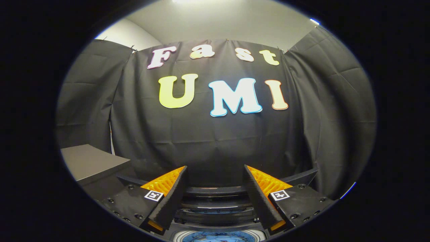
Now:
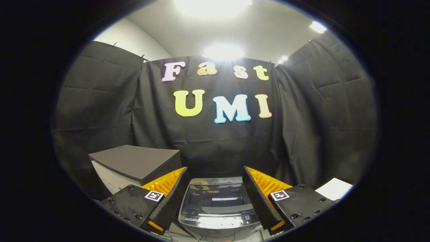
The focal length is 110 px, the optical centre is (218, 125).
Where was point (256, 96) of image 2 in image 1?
[266, 82]
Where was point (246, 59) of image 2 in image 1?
[250, 44]
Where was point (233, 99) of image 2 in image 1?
[237, 84]
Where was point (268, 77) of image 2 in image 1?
[278, 62]
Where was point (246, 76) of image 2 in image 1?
[251, 59]
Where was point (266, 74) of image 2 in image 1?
[275, 59]
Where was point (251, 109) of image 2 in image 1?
[262, 98]
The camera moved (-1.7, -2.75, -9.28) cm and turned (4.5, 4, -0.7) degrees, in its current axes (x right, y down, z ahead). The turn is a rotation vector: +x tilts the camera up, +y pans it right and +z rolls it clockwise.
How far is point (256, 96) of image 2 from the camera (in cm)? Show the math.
Match in image 1: (266, 82)
Lens distortion: too large to triangulate
Depth by eye ~ 68.6 cm
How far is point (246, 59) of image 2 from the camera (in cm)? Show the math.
Match in image 1: (250, 44)
Lens distortion: too large to triangulate
Depth by eye ~ 72.8 cm
